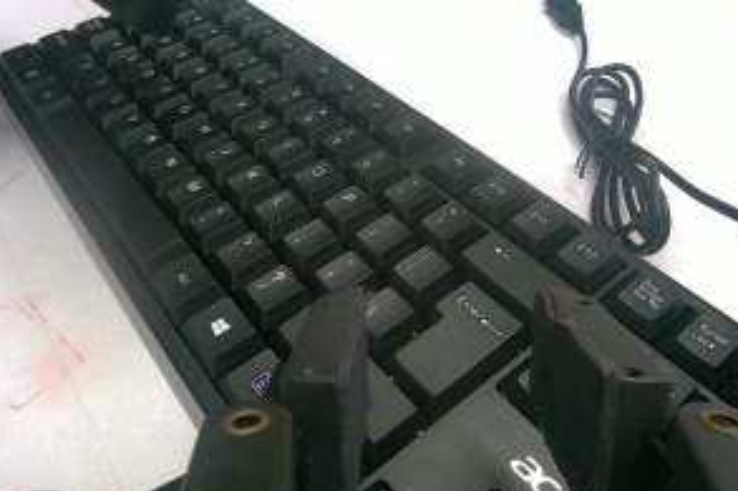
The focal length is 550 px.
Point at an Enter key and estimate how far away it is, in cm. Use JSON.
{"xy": [474, 338], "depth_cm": 14.8}
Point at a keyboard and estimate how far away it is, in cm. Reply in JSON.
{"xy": [268, 187], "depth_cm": 19.1}
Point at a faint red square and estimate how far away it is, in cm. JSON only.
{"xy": [8, 346], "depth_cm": 17.7}
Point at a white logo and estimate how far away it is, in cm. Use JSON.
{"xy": [527, 469], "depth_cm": 13.0}
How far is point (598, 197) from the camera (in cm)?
20.9
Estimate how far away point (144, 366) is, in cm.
17.0
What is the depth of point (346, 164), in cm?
19.9
